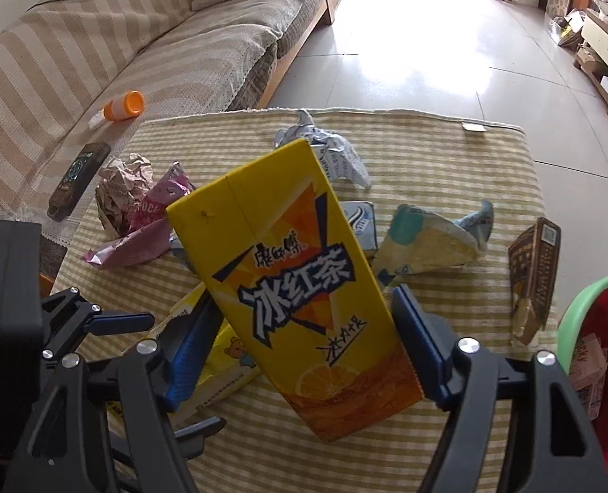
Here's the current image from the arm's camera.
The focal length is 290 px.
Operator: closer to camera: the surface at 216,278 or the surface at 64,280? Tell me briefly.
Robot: The surface at 216,278 is the nearer one.
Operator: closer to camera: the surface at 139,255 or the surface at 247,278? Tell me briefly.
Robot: The surface at 247,278 is the nearer one.
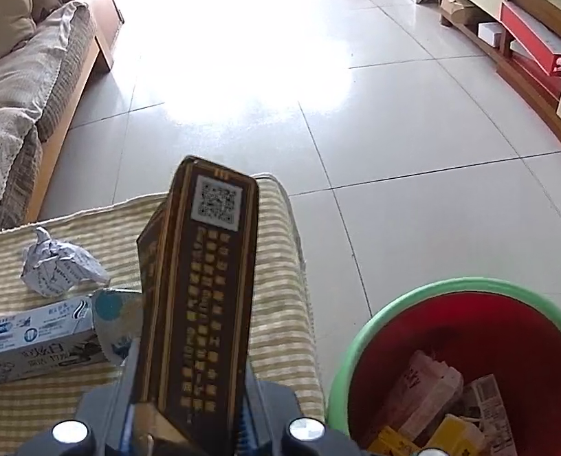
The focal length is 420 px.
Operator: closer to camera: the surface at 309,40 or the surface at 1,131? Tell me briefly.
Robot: The surface at 1,131 is the nearer one.
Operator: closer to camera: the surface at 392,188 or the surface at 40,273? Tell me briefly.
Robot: The surface at 40,273 is the nearer one.
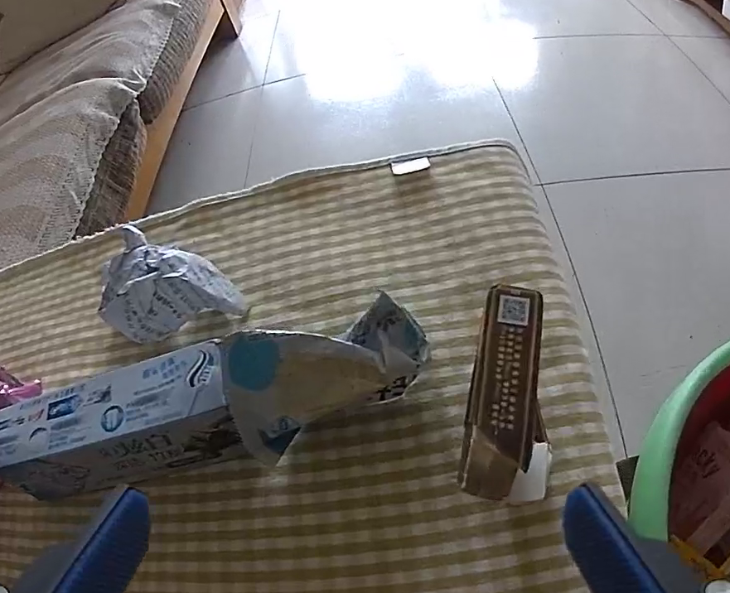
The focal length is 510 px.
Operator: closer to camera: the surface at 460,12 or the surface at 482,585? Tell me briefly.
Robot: The surface at 482,585 is the nearer one.
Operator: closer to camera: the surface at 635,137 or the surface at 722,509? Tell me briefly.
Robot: The surface at 722,509 is the nearer one.
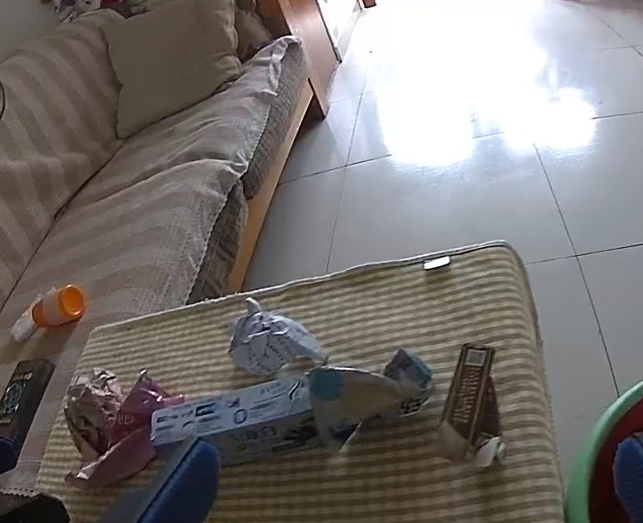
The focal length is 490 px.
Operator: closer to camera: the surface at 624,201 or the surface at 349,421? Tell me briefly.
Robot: The surface at 349,421 is the nearer one.
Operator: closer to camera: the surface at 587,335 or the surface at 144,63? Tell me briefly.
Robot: The surface at 587,335 is the nearer one.
